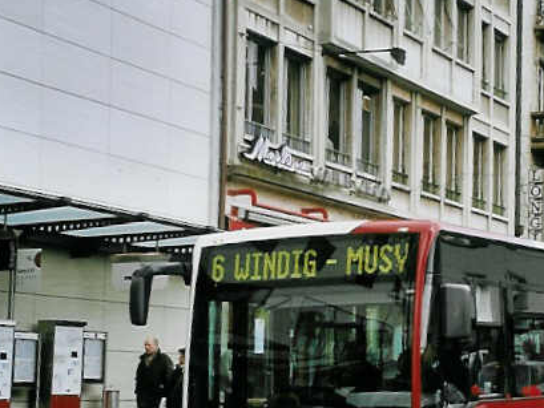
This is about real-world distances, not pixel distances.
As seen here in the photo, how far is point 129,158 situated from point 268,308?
11109mm

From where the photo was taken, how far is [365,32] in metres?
29.5

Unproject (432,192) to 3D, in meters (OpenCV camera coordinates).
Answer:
(3.90, -0.30, 33.39)

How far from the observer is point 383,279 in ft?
36.9

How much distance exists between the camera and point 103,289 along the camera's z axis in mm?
22256

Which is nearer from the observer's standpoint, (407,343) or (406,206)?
(407,343)

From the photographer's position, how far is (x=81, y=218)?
62.8 ft

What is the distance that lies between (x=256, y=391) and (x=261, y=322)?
0.58 meters

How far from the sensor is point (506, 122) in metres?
37.7

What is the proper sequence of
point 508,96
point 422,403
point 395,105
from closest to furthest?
1. point 422,403
2. point 395,105
3. point 508,96

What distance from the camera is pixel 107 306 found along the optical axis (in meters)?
22.4

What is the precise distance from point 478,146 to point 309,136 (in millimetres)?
9913

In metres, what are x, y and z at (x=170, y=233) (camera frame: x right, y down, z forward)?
(-1.48, 0.43, 20.52)

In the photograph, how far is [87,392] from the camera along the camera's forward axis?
21785 mm

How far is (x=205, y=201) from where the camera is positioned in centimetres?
2428

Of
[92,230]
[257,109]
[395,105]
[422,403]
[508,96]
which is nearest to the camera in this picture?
[422,403]

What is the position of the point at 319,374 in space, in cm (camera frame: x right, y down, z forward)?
(39, 139, 1124)

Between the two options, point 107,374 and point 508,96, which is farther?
point 508,96

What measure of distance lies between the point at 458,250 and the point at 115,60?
11.5 metres

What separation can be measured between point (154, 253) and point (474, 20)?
52.1ft

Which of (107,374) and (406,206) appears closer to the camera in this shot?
(107,374)

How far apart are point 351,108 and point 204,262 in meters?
17.4

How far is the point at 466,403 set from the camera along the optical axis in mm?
11445
